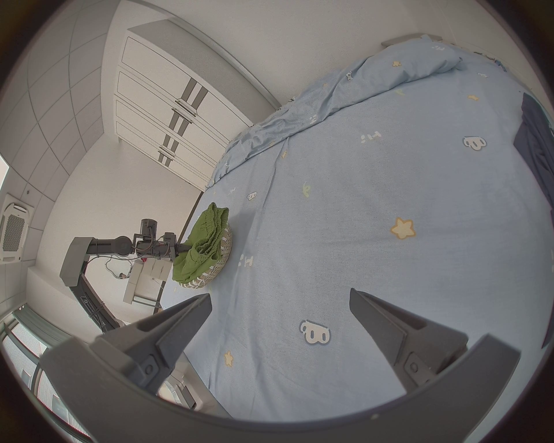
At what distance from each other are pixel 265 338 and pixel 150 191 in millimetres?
2617

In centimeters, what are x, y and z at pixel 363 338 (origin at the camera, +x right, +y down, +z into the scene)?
(11.2, 14.9, 14.5)

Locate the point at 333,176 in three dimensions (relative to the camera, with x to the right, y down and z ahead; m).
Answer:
(0.127, -0.103, 0.314)

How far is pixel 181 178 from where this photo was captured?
206.4cm

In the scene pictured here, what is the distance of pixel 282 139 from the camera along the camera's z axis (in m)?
0.595

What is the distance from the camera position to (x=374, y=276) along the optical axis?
0.177m

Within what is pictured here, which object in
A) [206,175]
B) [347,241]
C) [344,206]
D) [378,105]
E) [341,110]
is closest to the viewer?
[347,241]

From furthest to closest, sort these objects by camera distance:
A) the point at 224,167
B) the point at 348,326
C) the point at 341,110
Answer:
the point at 224,167 → the point at 341,110 → the point at 348,326

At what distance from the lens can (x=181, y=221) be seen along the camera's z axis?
2271 millimetres

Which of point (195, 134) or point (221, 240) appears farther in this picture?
point (195, 134)

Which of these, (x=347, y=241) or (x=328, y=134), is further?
(x=328, y=134)

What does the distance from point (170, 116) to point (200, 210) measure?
3.635 ft

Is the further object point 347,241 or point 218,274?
point 218,274

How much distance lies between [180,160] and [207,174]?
408mm

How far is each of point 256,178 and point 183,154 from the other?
1610 millimetres

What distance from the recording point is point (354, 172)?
28.1 centimetres

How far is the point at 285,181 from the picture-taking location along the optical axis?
42.9 centimetres

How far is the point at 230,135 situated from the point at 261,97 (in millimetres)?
534

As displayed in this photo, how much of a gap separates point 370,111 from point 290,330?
562 millimetres

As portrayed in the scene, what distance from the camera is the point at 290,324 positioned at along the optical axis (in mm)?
221

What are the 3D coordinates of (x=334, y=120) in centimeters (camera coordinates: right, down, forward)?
(19.0, -33.3, 41.5)

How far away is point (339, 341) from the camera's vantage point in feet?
0.533

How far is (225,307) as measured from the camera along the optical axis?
344 mm
